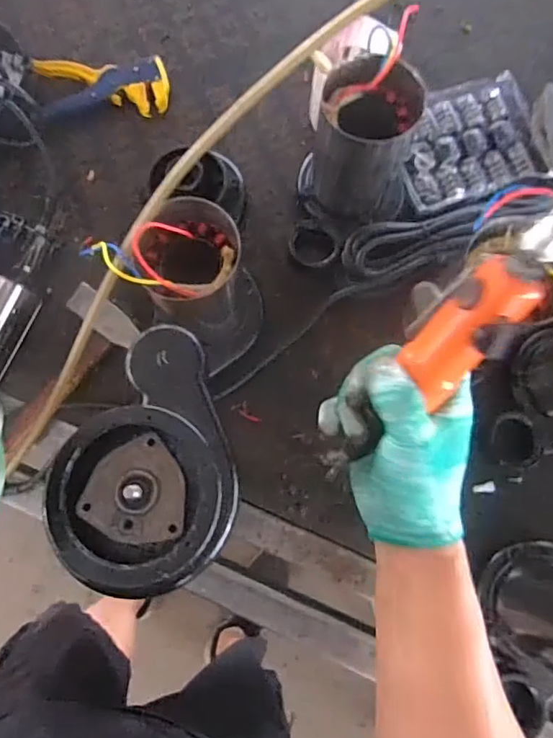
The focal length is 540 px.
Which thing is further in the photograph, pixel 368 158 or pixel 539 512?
pixel 539 512

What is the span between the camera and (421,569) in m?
0.369

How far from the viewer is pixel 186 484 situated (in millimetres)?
355

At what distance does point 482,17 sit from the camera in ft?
2.220

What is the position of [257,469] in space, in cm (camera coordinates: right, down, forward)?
(-2.1, 10.5, 57.7)

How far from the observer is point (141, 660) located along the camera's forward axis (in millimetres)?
1201

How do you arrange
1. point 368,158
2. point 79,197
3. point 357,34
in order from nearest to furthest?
point 368,158
point 357,34
point 79,197

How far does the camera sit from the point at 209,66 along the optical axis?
661 mm

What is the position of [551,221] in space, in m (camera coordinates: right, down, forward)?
(0.145, -0.078, 0.290)

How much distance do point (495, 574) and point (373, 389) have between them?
29.7 centimetres

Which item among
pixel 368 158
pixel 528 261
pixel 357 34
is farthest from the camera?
pixel 357 34

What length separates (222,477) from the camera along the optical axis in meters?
0.349

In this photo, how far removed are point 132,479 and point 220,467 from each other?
0.059 metres

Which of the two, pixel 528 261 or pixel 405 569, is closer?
pixel 528 261

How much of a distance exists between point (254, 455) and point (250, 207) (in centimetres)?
28.7

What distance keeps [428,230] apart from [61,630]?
661 millimetres

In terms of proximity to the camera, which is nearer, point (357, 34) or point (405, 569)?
point (405, 569)

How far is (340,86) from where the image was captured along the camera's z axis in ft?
1.587

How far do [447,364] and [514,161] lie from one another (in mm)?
397

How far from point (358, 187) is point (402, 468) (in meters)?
0.319

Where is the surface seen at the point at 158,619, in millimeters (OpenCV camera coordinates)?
(-265, 558, 1227)

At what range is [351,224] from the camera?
0.587m

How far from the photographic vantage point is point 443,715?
341 mm
